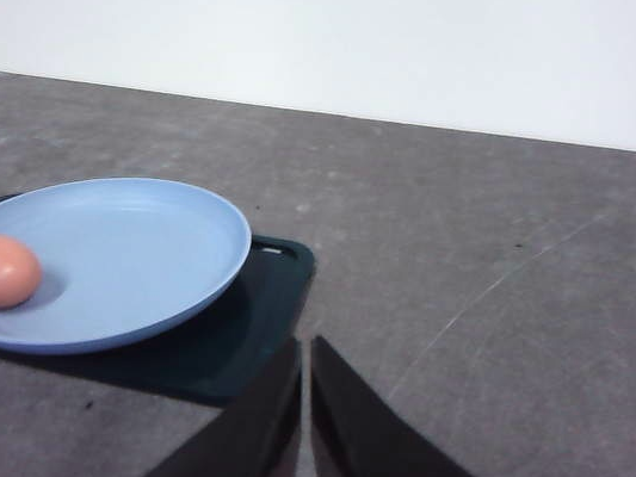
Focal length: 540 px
Does the photo show a plate?
Yes.

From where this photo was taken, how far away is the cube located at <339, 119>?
I don't see any cube in this image.

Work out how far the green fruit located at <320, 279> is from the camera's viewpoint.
This photo doesn't show any green fruit.

